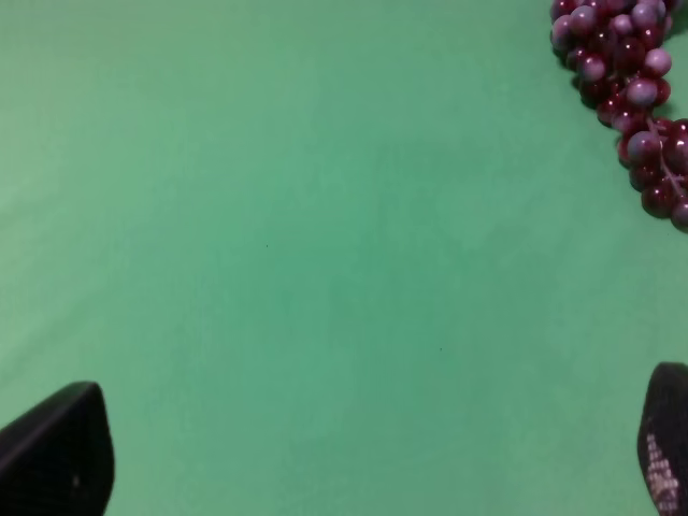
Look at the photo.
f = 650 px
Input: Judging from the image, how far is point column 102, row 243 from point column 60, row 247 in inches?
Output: 1.0
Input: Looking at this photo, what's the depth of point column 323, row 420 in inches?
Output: 13.5
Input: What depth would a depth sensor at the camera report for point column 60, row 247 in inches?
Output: 15.6
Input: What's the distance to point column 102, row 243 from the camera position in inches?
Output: 15.7
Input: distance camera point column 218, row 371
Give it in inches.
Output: 14.1
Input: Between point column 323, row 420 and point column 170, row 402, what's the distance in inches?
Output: 3.2
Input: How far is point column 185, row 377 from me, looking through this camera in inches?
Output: 14.0
